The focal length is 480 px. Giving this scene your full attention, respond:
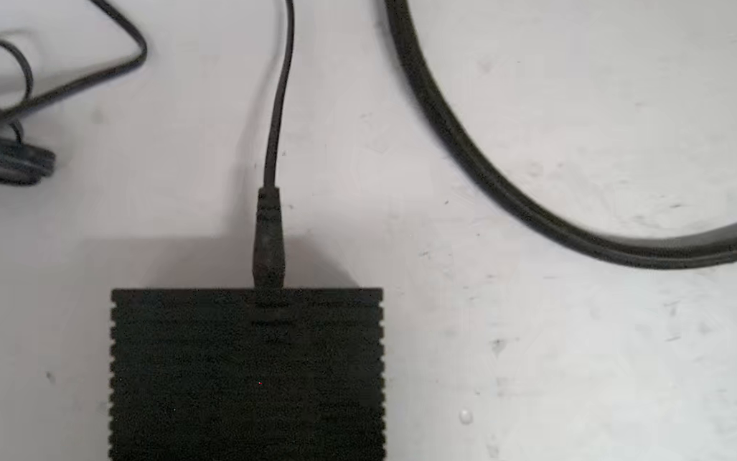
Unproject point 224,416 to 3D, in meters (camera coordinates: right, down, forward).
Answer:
(-0.034, 0.041, 0.106)

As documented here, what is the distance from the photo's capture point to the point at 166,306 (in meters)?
0.107

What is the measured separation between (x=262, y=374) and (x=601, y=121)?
125 mm

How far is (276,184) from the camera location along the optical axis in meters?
0.144

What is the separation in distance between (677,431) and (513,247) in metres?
0.066

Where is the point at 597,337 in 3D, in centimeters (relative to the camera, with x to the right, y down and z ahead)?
(6.4, 3.0, 15.6)

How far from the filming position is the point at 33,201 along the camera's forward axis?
129mm

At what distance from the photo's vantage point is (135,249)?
13.2cm

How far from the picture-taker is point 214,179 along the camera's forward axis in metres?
0.141

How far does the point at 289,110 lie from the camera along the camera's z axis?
149mm

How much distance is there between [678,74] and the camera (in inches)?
6.87

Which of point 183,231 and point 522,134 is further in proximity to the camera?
point 522,134

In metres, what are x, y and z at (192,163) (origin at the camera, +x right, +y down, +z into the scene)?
(-0.054, -0.019, 0.140)

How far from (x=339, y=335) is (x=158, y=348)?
43mm

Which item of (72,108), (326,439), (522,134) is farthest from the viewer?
(522,134)

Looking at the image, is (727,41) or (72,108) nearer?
(72,108)

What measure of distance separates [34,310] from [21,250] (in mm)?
17

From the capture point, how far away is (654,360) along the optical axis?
0.518ft

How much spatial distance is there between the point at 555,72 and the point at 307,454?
12.9 cm

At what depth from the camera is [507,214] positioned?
0.157 meters

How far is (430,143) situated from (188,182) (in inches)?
2.90

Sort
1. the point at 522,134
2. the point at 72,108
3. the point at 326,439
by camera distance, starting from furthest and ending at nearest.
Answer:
1. the point at 522,134
2. the point at 72,108
3. the point at 326,439
